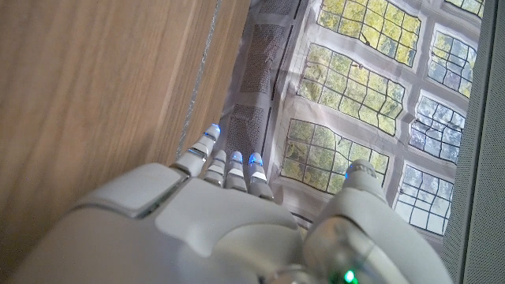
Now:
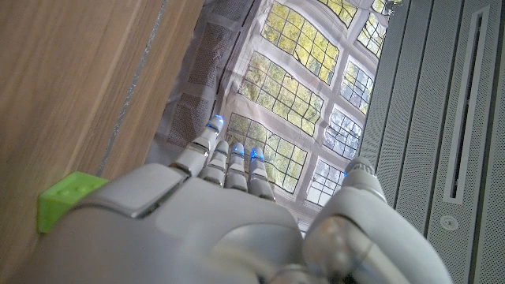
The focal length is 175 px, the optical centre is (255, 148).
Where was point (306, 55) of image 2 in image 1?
[376, 35]
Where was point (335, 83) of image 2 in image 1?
[420, 62]
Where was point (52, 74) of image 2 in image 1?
[106, 97]
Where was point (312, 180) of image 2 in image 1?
[399, 192]
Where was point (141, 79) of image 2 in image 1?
[199, 94]
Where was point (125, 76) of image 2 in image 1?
[185, 92]
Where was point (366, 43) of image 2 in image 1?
[460, 3]
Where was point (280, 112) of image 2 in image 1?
[349, 110]
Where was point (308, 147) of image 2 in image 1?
[390, 149]
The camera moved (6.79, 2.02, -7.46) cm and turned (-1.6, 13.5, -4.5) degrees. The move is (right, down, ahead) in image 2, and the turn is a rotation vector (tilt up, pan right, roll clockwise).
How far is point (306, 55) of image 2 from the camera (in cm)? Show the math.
Same point in image 1: (376, 35)
Lens distortion: small, but non-square pixels can throw off triangulation
Depth by eye ≈ 70.3 cm
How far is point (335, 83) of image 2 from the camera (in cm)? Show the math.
Same point in image 1: (420, 62)
Lens distortion: small, but non-square pixels can throw off triangulation
Depth by eye ≈ 76.7 cm
